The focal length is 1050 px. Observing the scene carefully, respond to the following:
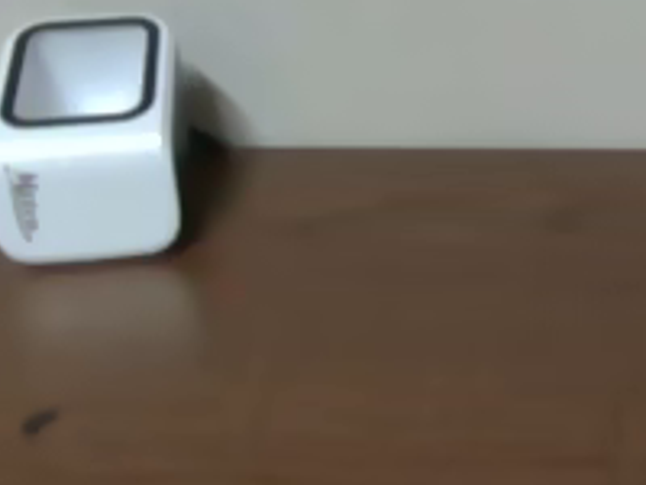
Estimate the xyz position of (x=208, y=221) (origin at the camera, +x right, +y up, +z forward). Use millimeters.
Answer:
(-56, 10, 563)

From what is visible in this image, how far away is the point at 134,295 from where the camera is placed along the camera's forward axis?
1.654 feet

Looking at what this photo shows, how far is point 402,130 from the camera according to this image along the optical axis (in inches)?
24.51

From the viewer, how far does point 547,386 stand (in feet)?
1.332

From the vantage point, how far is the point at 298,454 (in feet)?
1.266

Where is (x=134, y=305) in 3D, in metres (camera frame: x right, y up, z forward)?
(-0.083, -0.029, 0.495)

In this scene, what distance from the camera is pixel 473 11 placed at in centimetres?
57.9

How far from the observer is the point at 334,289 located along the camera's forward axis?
48.9 cm

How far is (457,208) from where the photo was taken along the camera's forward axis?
552 mm

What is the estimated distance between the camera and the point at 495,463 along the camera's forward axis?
36.8cm

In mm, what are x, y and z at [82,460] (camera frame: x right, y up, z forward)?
(-86, -80, 399)

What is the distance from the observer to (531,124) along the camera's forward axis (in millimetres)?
603
